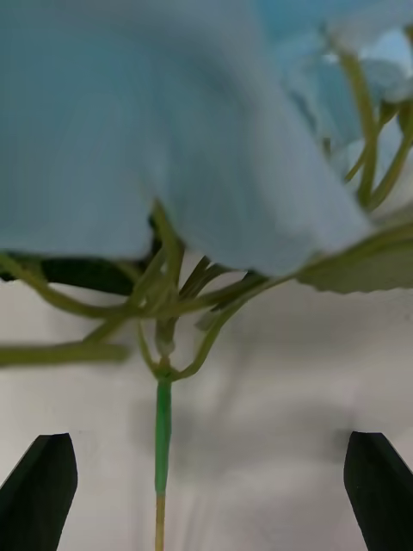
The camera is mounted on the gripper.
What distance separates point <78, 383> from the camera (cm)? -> Point <78, 383> sits about 12.7cm away.
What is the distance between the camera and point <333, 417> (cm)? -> It's 10.5cm away.
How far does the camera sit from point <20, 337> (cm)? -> Its depth is about 12.9cm.
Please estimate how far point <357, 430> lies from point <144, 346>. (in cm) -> Roughly 7.2cm.
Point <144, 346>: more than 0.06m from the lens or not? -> yes
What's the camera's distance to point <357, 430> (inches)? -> It's 4.1in away.
